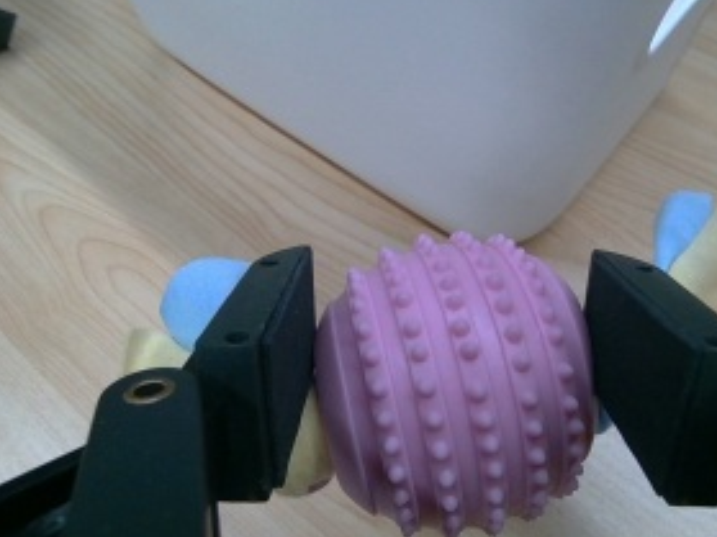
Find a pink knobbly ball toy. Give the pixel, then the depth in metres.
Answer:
(453, 394), 0.085 metres

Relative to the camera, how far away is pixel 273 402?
75mm

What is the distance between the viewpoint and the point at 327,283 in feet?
0.764

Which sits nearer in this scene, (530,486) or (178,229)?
(530,486)

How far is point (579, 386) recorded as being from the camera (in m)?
0.089

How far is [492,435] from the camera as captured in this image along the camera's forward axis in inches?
3.29

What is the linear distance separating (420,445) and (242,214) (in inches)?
7.35

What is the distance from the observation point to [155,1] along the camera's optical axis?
0.837ft

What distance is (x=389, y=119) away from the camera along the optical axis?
196 mm

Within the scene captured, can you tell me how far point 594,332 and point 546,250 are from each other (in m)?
0.146

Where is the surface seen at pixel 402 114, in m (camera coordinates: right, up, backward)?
(0.015, 0.052, -0.188)

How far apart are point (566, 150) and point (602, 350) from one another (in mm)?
100

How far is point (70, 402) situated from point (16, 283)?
0.063 meters

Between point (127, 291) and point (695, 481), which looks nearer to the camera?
point (695, 481)

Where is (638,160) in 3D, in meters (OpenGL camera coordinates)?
(0.131, 0.051, -0.251)

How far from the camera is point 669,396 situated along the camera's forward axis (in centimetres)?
7.2

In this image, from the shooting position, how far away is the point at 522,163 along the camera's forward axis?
17.5 centimetres

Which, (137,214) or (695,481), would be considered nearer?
(695,481)
